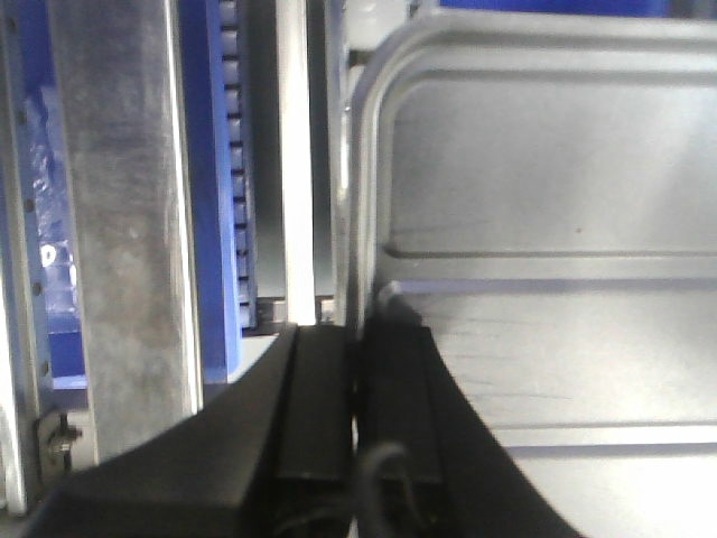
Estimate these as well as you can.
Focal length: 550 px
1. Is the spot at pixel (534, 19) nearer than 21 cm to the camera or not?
yes
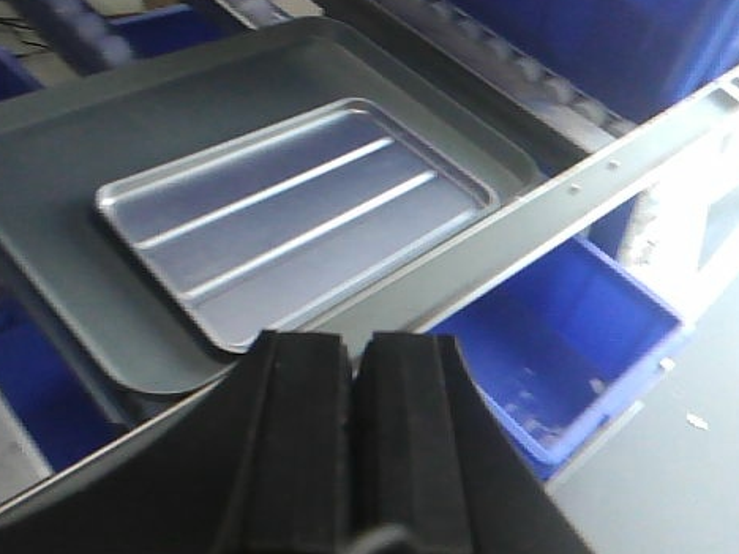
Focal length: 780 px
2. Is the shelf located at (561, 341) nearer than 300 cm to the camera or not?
yes
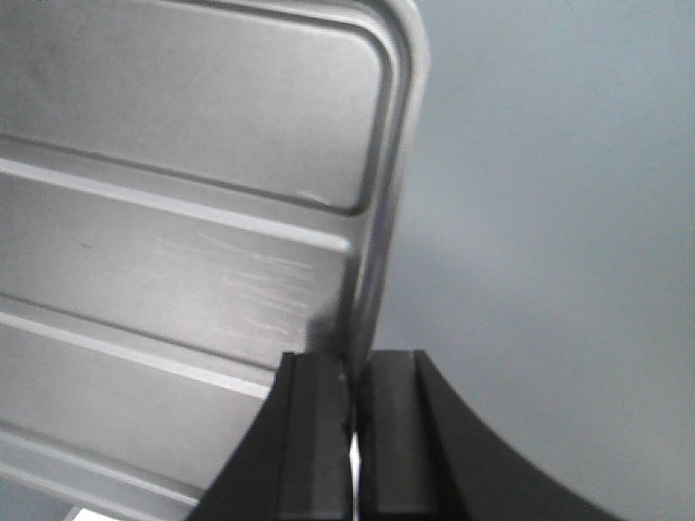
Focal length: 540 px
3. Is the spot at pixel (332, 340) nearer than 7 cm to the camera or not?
no
